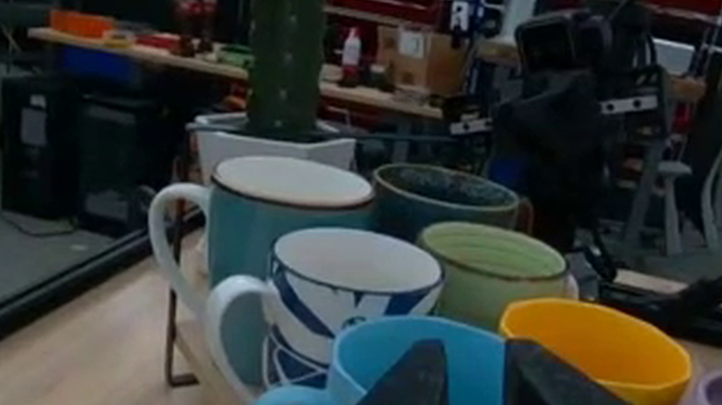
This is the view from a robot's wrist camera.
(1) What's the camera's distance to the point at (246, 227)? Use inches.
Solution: about 16.0in
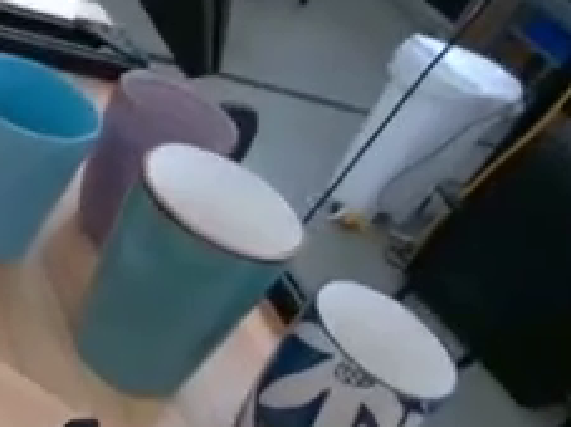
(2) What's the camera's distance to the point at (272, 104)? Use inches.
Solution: about 151.8in
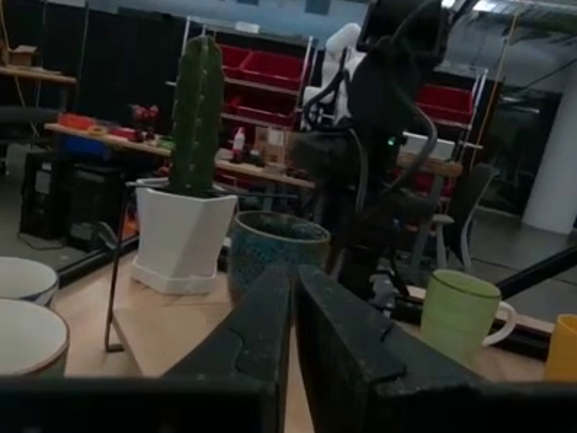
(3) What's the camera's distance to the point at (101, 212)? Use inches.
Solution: about 116.5in
